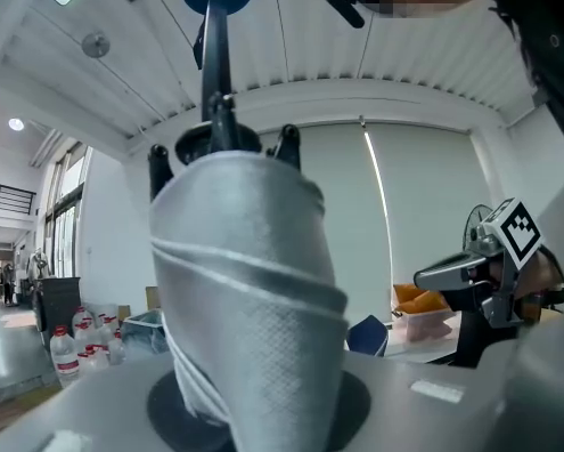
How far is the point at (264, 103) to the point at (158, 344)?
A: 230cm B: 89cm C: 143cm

A

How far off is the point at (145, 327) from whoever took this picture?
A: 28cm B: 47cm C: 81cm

C

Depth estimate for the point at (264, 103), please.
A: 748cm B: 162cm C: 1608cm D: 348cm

B

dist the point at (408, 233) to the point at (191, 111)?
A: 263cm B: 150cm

A

